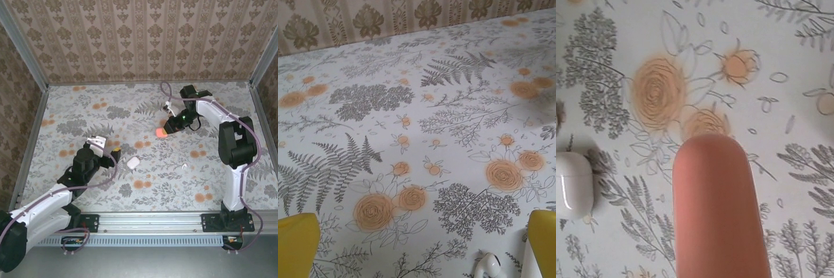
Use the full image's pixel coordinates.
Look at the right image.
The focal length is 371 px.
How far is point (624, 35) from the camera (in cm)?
22.0
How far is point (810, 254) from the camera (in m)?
0.165
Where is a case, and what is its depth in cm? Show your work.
Location: (559, 184)
Edge pixels: (559, 152), (559, 217)
Apparent span = 217 - 152 = 65 px
True span ≈ 4.3 cm
Distance from the camera = focal length × true span / apparent span = 371 × 4.3 / 65 = 24.5 cm
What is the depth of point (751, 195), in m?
0.091
